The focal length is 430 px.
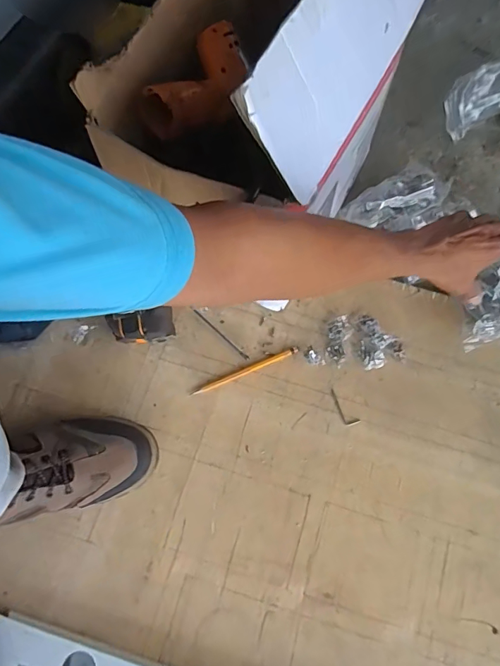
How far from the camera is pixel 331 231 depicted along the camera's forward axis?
30.6 centimetres

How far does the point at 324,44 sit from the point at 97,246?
28.5 cm

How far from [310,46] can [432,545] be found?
1.703ft

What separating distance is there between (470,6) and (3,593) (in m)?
1.107

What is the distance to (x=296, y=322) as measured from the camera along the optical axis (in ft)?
1.901

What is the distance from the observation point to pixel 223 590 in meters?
0.475

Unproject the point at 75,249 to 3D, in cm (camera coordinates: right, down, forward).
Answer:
(-7.0, -3.4, 17.8)

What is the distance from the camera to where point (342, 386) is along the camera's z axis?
547 millimetres

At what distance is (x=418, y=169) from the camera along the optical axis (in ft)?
1.935

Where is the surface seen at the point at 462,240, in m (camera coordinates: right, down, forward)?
(0.211, -0.091, 0.421)

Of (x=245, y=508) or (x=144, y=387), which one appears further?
(x=144, y=387)

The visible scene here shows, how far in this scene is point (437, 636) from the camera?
0.457 m

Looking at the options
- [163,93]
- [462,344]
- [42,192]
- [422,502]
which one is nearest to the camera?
[42,192]

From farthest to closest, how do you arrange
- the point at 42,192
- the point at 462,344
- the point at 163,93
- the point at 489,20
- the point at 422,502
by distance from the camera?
1. the point at 489,20
2. the point at 462,344
3. the point at 422,502
4. the point at 163,93
5. the point at 42,192

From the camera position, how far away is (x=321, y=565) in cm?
48.1

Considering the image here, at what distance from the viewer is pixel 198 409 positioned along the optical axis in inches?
21.42

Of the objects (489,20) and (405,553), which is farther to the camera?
(489,20)

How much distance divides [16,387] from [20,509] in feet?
0.554

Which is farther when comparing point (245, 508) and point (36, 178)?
point (245, 508)

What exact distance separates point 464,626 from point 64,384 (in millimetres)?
544

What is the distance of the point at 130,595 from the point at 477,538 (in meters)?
0.400

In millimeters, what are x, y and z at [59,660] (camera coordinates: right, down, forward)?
(-193, 334, 440)

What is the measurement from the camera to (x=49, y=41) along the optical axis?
551 millimetres
